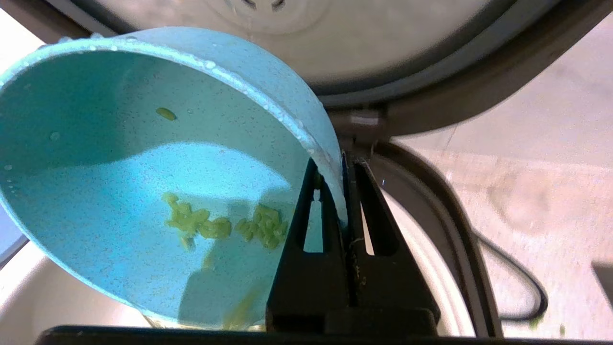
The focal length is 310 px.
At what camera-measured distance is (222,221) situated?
0.184 meters

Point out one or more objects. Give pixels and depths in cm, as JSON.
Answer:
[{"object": "bowl", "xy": [144, 191], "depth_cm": 17.5}]

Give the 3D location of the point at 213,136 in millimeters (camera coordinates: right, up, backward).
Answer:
(-51, 20, -167)

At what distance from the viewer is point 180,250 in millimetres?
178

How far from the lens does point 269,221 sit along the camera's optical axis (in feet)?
0.588

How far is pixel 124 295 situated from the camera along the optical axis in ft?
0.509

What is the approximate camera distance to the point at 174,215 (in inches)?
7.12

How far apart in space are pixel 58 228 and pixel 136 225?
35 millimetres

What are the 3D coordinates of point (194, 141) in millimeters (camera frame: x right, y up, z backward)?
(-62, 18, -169)

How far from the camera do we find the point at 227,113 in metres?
0.155

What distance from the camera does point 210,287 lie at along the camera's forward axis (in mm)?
172

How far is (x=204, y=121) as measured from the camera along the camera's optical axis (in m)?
0.161

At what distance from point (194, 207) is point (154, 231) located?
0.081 ft

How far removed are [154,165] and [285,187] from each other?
0.075 meters

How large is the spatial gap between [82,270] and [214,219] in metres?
0.068
